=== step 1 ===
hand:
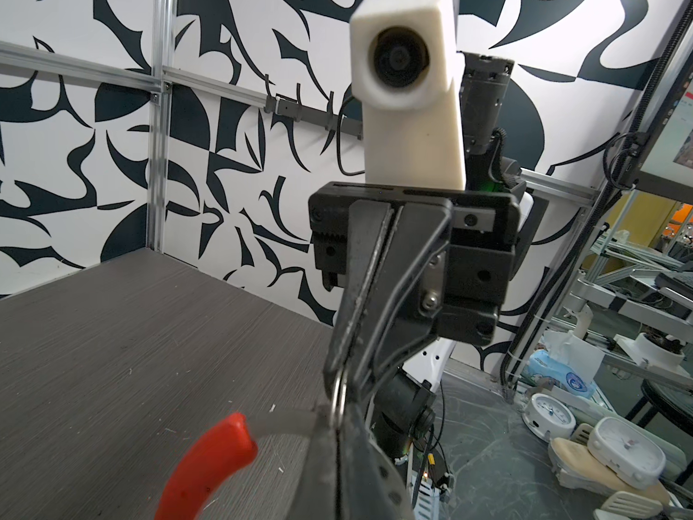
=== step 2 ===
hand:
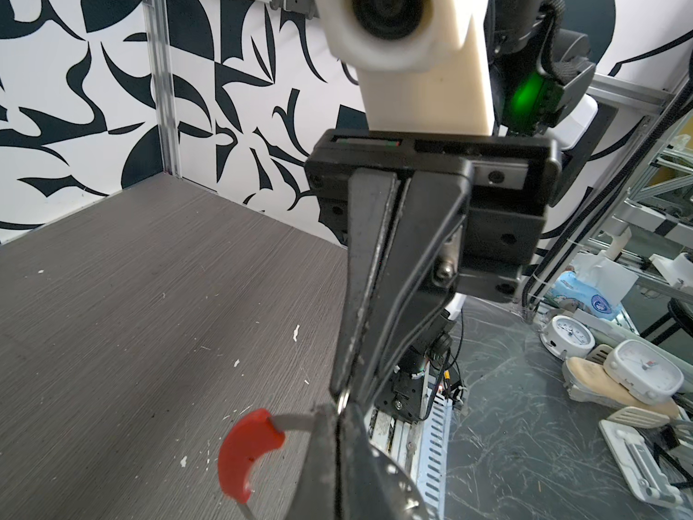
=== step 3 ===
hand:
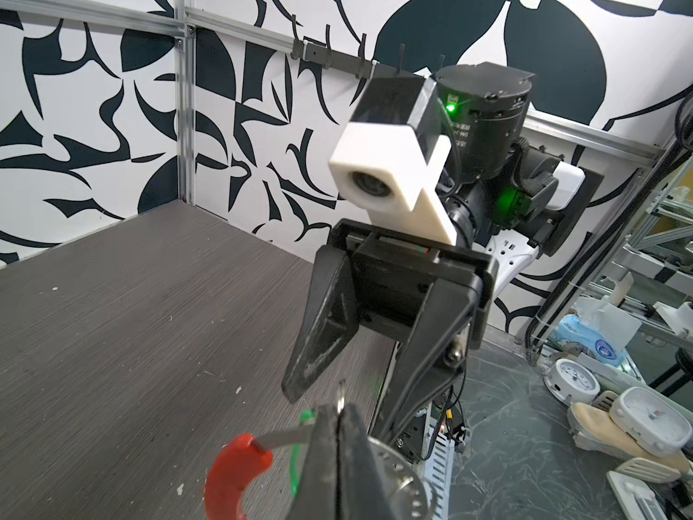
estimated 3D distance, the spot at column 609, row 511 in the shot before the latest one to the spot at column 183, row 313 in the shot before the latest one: 69.7 centimetres
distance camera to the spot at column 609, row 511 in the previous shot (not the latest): 45.6 centimetres
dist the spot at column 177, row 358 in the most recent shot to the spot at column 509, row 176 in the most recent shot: 52.7 centimetres
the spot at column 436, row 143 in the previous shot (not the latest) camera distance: 12.8 centimetres
